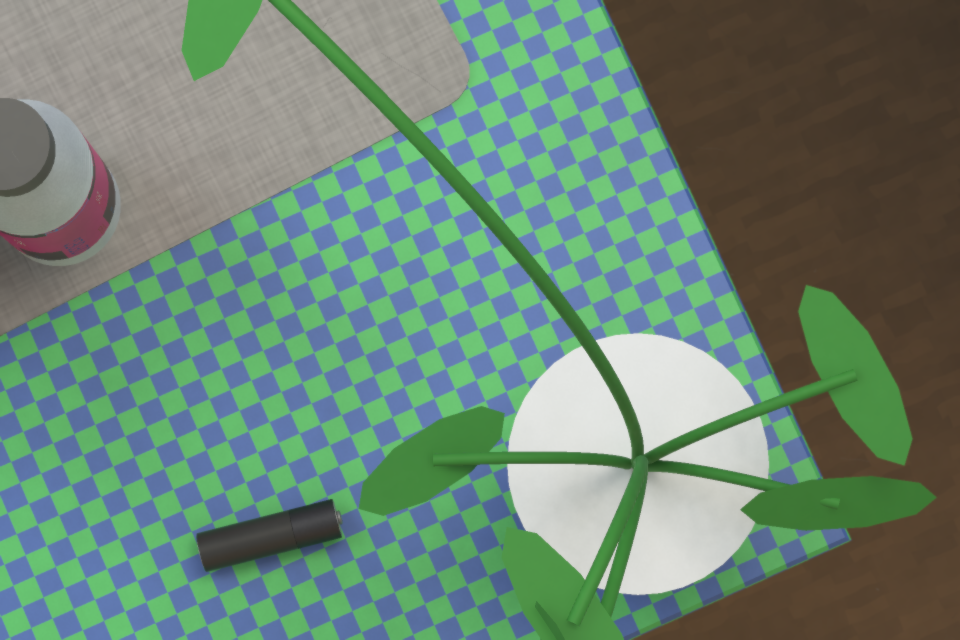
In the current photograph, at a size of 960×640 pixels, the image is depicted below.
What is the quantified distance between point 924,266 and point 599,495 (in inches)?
34.32

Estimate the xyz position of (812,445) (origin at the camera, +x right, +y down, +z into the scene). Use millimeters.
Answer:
(206, 78, 1754)

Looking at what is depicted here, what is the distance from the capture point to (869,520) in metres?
0.889

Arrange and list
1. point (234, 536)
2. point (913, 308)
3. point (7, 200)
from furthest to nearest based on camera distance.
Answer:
point (913, 308) > point (234, 536) > point (7, 200)

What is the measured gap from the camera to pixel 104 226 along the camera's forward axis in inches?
39.44

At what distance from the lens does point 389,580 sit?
100.9 centimetres

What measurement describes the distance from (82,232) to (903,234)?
2.913 ft

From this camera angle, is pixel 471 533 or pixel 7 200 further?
pixel 471 533

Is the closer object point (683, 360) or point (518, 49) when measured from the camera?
point (683, 360)

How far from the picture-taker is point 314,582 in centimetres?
100.9

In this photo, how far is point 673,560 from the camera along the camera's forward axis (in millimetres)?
931

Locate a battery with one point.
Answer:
[269,535]

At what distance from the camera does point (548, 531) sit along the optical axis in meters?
0.933

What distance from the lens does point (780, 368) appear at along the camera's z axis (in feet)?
5.775

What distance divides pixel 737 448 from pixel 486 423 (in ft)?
0.301

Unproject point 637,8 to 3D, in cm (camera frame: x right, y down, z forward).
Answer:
(10.0, -19.7, 178.9)

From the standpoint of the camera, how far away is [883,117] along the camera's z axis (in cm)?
178.0

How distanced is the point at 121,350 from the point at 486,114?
157 mm
